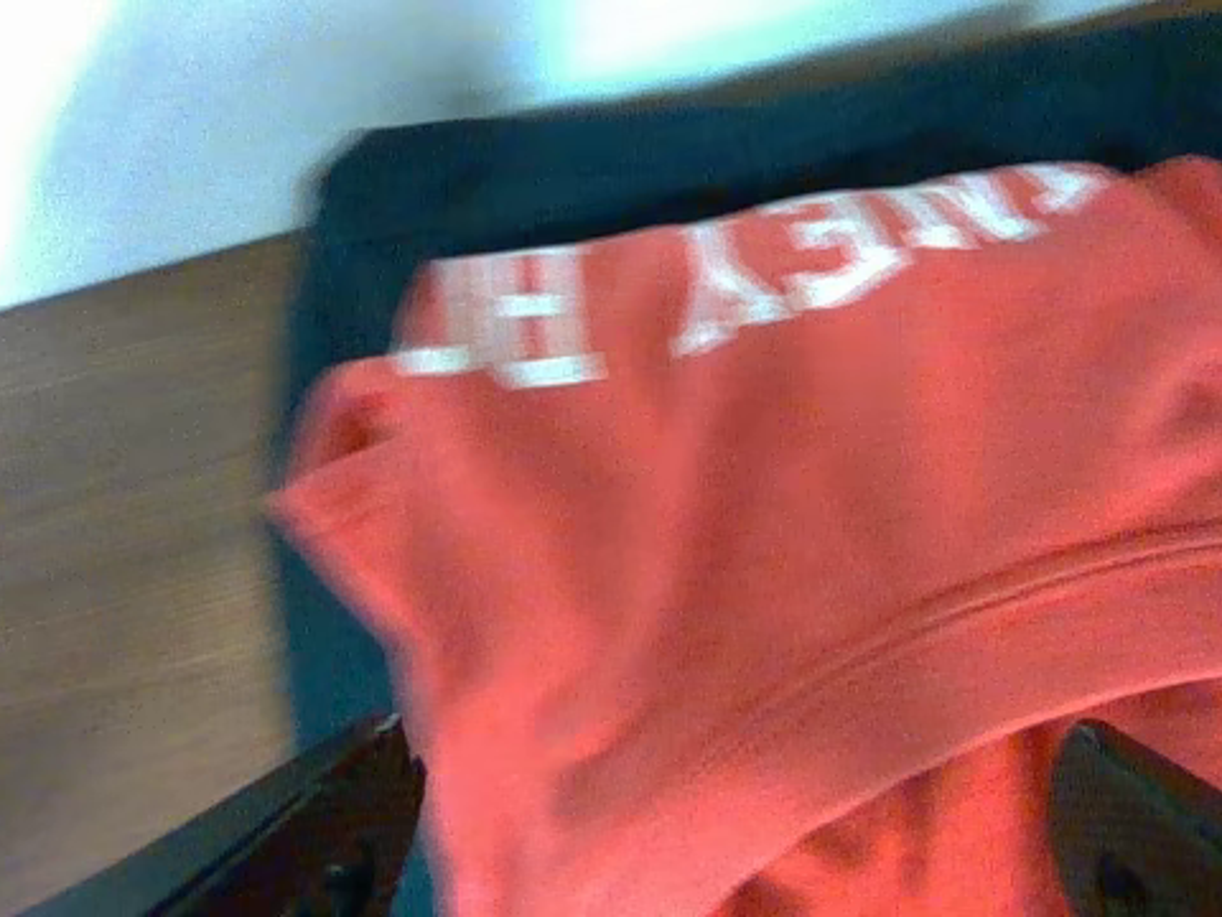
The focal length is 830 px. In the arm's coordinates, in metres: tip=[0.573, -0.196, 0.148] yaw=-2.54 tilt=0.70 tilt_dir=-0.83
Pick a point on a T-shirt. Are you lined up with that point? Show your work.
T-shirt: at (815, 487)
Spot straight below the gripper: (767, 731)
Error right in the image ≈ 0.010 m
Error up in the image ≈ 0.044 m
Image right, in the arm's axes = (cos(yaw), sin(yaw)) = (cos(-2.54), sin(-2.54)) = (-0.824, -0.566)
Image up, in the arm's axes = (-sin(yaw), cos(yaw)) = (0.566, -0.824)
Move = error right × image right + error up × image up = 0.010 × (-0.824, -0.566) + 0.044 × (0.566, -0.824) = (0.017, -0.042) m
Goal = tip + move = (0.573, -0.196) + (0.017, -0.042) = (0.590, -0.238) m
Length of the move = √(0.017² + (-0.042)²) = 0.045 m
Lined up (within 0.02 m)? 0.045 ≥ 0.02, so no
